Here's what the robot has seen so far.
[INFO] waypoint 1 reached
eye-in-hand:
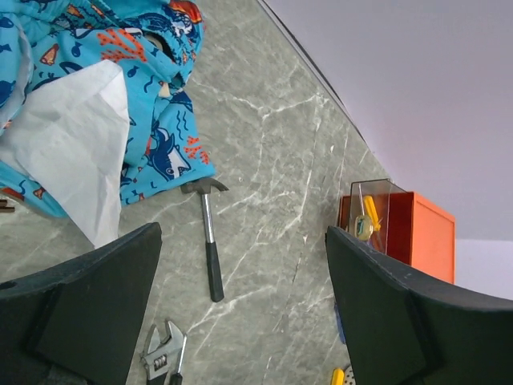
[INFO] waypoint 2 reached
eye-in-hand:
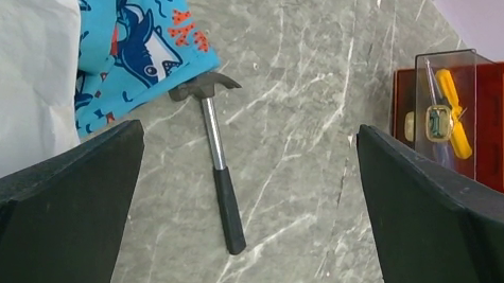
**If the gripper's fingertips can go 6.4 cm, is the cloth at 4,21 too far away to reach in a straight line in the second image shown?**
yes

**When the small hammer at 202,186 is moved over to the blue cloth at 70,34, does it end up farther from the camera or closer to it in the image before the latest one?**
closer

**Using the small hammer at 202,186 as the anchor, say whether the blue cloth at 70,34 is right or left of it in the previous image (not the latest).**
left

